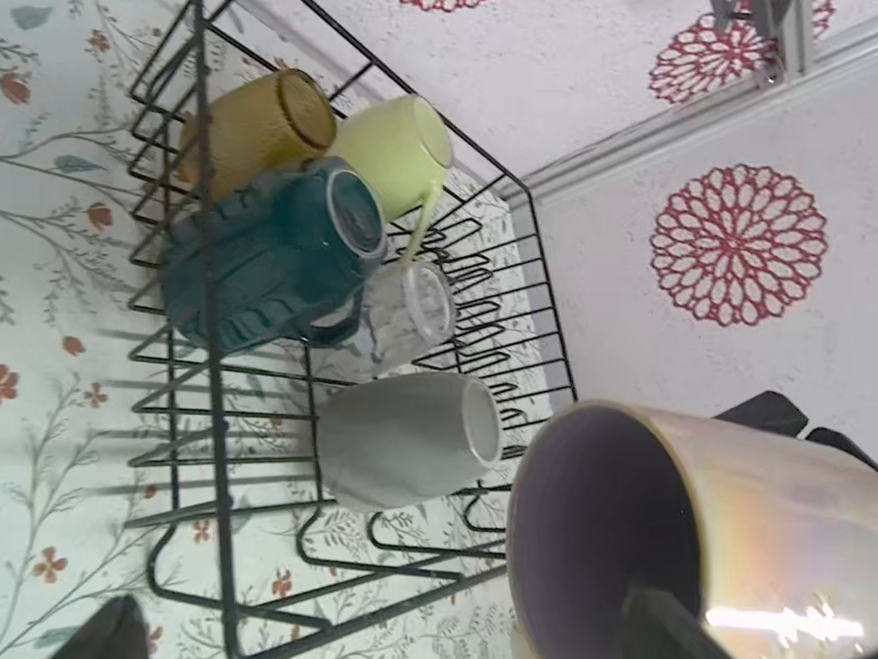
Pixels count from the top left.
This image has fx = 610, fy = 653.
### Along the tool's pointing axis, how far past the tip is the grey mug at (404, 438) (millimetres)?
220

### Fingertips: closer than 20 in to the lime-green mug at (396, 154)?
Yep

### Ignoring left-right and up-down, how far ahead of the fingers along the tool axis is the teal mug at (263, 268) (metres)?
0.201

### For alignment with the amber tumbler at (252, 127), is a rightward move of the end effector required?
Nope

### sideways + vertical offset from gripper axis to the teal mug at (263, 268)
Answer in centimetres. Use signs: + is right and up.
-6.7, -4.0

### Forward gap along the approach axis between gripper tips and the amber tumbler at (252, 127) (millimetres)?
281

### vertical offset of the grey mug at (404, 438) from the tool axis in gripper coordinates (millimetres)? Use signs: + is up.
-154

